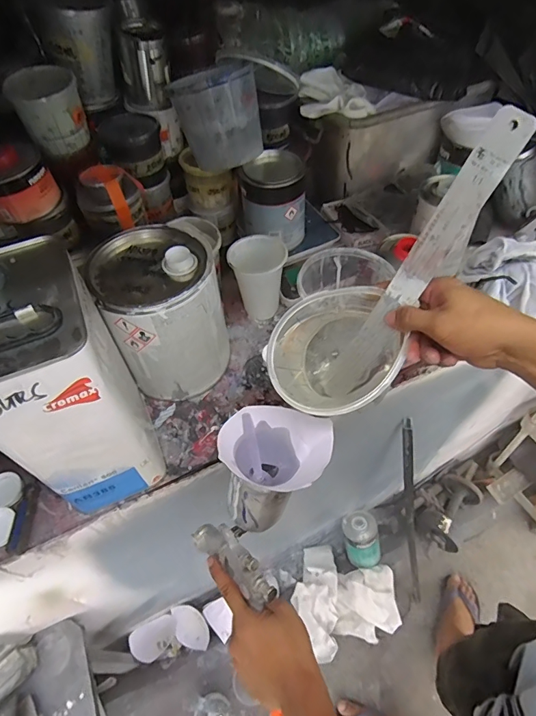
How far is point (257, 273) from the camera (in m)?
0.644
